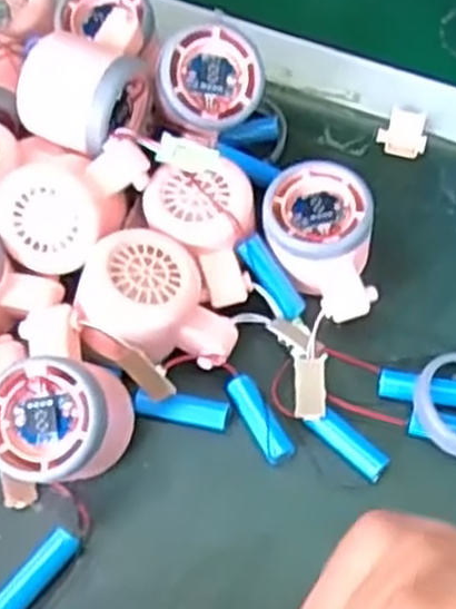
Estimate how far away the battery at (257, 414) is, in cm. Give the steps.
Edge pixels: (233, 375), (285, 460)
True size ≈ 5.2 cm
Size in the image = sqrt((285 - 233)^2 + (460 - 375)^2) = 100 px
Focal length ≈ 860 px
Distance from the camera = focal length * true size / size in the image = 860 * 5.2 / 100 = 44.7 cm
